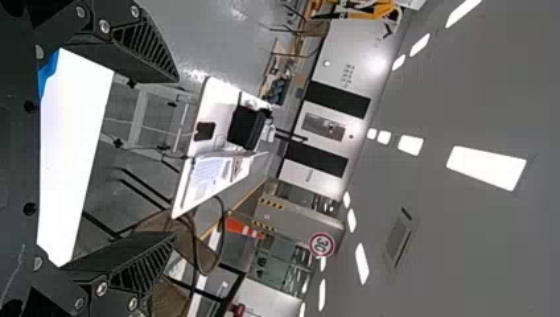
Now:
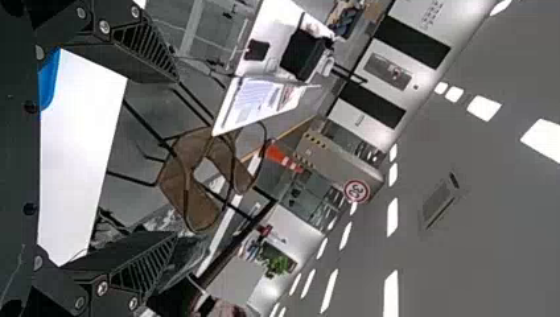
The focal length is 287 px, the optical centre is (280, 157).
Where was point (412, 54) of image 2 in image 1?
[340, 109]
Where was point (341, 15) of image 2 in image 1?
[272, 86]
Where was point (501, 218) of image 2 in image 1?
[454, 239]
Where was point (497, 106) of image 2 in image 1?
[420, 141]
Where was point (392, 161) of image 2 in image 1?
[348, 208]
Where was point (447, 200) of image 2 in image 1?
[405, 233]
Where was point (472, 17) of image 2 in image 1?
[380, 73]
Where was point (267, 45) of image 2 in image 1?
[213, 125]
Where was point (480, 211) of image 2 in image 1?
[436, 238]
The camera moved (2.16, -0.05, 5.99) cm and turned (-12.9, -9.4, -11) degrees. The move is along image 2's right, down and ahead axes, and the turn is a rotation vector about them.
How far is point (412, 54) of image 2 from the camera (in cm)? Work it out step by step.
Match in image 1: (340, 109)
Lens distortion: small
Corrected for the turn = (340, 109) rotated by (12.9, 9.4, 11) degrees = (413, 53)
Shift in x = 413 - 412 = 1 px, too small to triangulate
Estimated depth ≈ 817.0 cm
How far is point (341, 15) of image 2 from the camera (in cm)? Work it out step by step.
Match in image 1: (272, 86)
Lens distortion: small
Corrected for the turn = (272, 86) rotated by (12.9, 9.4, 11) degrees = (342, 15)
Shift in x = 342 - 341 = 1 px, too small to triangulate
Estimated depth ≈ 449.8 cm
